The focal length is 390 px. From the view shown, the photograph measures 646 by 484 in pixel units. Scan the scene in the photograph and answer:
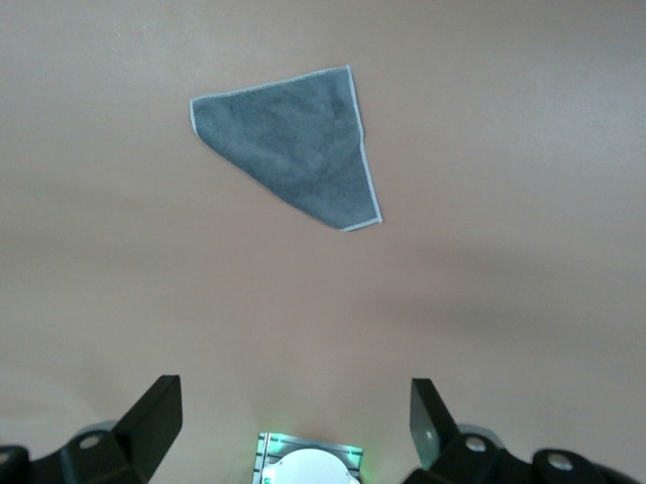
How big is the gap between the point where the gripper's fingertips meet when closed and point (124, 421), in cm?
6.9

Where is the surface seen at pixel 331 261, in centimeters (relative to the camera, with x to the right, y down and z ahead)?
(1.0, 2.9, 62.2)

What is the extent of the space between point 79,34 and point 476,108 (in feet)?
1.870

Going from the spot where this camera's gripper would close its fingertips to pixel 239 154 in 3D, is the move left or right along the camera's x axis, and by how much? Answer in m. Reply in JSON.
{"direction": "left", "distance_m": 0.117}

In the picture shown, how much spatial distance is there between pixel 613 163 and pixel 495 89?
0.209m

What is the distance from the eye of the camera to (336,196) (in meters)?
0.593

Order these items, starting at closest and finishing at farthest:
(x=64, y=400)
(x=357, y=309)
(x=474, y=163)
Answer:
1. (x=474, y=163)
2. (x=357, y=309)
3. (x=64, y=400)

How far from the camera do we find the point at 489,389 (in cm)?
67.4

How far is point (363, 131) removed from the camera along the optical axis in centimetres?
56.6

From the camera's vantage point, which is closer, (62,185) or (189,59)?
(189,59)

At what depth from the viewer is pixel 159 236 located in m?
0.620

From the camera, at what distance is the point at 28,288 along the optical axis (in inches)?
25.77

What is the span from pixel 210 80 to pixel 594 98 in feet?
1.775

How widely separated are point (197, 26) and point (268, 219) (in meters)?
0.287

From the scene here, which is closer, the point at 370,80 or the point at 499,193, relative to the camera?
the point at 370,80

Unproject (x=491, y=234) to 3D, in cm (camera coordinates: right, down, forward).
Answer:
(25.5, -1.4, 60.0)

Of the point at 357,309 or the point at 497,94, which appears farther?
the point at 357,309

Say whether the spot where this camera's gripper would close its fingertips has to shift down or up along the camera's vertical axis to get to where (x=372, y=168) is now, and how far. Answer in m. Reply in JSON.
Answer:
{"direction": "up", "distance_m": 0.171}

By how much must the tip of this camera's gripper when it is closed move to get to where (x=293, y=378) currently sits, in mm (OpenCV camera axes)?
(-46, 177, 519)

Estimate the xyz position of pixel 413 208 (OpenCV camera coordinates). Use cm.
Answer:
(13.3, -5.4, 59.4)

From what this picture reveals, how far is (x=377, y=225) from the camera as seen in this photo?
0.603 m

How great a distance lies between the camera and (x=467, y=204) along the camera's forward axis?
23.19 inches

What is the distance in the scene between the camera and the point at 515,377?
666 millimetres

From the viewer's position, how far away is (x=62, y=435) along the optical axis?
0.736 metres

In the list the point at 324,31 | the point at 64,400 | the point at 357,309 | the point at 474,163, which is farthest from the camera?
the point at 64,400

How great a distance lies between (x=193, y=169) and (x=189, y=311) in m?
0.236

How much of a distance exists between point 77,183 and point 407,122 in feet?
1.677
